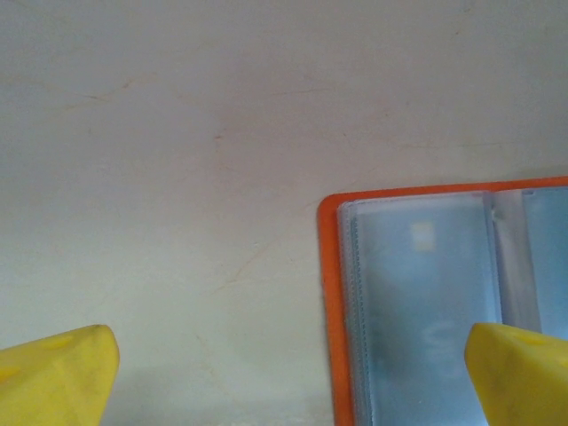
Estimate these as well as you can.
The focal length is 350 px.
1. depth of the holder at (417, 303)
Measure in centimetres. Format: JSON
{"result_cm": 14.0}
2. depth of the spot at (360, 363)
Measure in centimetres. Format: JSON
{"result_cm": 13.7}
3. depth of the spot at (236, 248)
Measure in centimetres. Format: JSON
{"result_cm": 13.8}
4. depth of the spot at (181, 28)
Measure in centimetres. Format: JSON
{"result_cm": 14.3}
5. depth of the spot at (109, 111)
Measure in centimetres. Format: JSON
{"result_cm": 13.8}
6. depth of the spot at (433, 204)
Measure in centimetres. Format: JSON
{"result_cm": 14.7}
